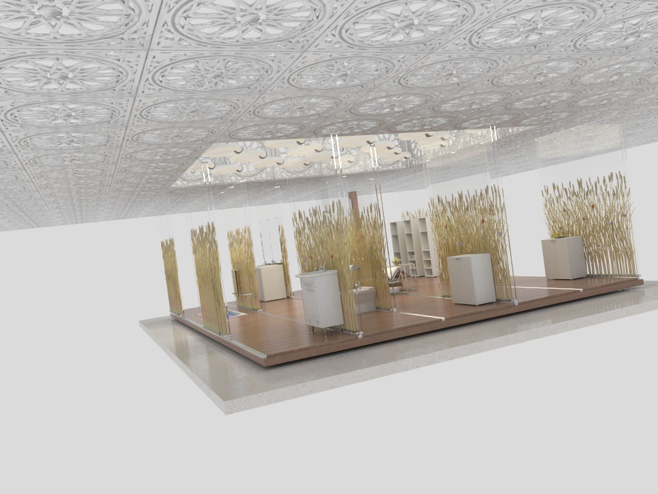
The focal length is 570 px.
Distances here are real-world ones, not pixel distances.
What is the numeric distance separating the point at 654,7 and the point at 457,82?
2050mm

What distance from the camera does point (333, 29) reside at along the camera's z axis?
427 centimetres

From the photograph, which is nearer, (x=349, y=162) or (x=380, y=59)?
(x=380, y=59)

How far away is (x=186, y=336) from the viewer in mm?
10371

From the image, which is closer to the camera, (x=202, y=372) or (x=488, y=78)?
(x=488, y=78)

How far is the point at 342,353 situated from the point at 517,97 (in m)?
4.11

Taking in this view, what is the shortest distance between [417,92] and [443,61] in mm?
1148

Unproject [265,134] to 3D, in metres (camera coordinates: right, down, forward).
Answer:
(-0.87, -1.56, 7.88)

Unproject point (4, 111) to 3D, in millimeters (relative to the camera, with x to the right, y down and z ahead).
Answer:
(-2981, -1244, 5240)

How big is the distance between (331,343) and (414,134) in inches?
209

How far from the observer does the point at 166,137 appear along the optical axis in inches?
285

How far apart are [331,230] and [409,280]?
22.6 feet

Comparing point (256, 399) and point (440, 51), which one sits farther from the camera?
point (256, 399)

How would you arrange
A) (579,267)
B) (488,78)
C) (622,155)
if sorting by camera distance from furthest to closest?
(579,267), (622,155), (488,78)

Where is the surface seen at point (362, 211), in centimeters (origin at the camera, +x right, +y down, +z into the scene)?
(55, -58, 927)

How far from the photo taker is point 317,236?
25.9ft

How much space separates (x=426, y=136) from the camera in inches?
444

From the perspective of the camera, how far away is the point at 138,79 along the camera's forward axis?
190 inches

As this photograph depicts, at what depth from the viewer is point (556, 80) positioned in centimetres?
690

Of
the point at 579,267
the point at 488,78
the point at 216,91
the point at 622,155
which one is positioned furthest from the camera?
the point at 579,267

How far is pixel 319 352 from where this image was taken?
269 inches

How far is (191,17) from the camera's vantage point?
373 centimetres

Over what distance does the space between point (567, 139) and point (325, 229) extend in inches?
202
